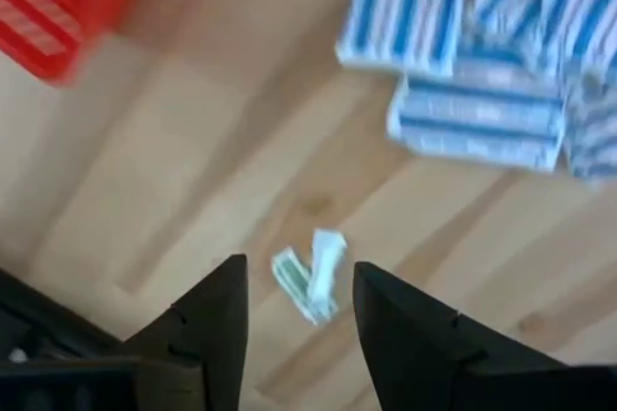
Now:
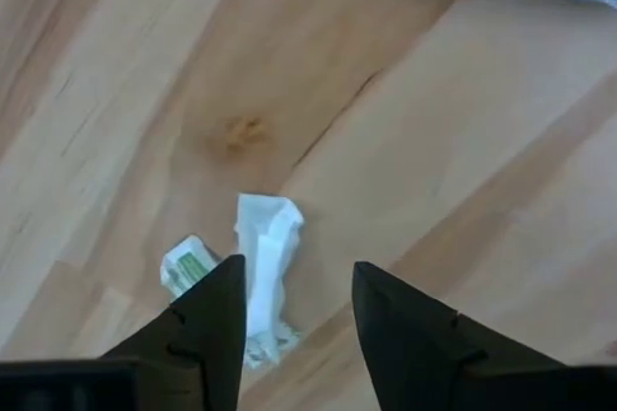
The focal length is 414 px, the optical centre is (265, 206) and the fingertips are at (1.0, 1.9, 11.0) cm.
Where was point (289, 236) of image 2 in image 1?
[339, 251]
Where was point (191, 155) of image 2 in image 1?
[295, 210]
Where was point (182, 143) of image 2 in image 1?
[293, 204]
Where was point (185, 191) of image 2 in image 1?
[290, 227]
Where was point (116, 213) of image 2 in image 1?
[256, 234]
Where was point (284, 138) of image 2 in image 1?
[340, 205]
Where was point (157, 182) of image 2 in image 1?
[278, 221]
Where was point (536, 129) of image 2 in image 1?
[459, 207]
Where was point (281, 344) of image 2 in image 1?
[331, 309]
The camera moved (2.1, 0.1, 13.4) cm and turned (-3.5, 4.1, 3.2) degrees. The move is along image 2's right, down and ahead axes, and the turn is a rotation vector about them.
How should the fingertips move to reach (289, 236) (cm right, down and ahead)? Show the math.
Match in image 1: (339, 251)
Lens distortion: small
With the camera's turn undone = (339, 251) rotated by (3.5, -4.1, -3.2) degrees = (310, 222)
Disparity in x = 310 - 289 = 21 px
Pixels from centre = 310 - 265 = 45 px
Depth = (focal length · move right - pixels from centre · move ahead) / disparity = (414 · 2.1 - 45 · 13.4) / 21 = (869.4 - 603) / 21 = 266.4 / 21 = 12.7 cm
Right of the camera = (x - centre x) · depth / focal length = (289 - 265) · 12.7 / 414 = 0.7 cm
Down from the camera = (y - centre y) · depth / focal length = (236 - 206) · 12.7 / 414 = 0.9 cm
Offset = (right, down, depth) - fingertips = (0.7, 0.9, 12.7) - (1.0, 1.9, 11.0) = (-0.3, -1.0, 1.7) cm
If I closed now, would that point be between the fingertips? no
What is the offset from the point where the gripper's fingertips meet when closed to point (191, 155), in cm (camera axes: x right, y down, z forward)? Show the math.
Match in image 1: (295, 210)
Lens distortion: small
With the camera's turn undone = (295, 210) rotated by (3.5, -4.1, -3.2) degrees = (265, 184)
Disparity in x = 265 - 191 = 74 px
Pixels from centre = 265 - 265 = 0 px
Depth = (focal length · move right - pixels from centre · move ahead) / disparity = (414 · 2.1 - 0 · 13.4) / 74 = (869.4 - 0) / 74 = 869.4 / 74 = 11.7 cm
Right of the camera = (x - centre x) · depth / focal length = (191 - 265) · 11.7 / 414 = -2.1 cm
Down from the camera = (y - centre y) · depth / focal length = (155 - 206) · 11.7 / 414 = -1.4 cm
Offset = (right, down, depth) - fingertips = (-2.1, -1.4, 11.7) - (1.0, 1.9, 11.0) = (-3.1, -3.3, 0.7) cm
If I closed now, would that point be between the fingertips? no
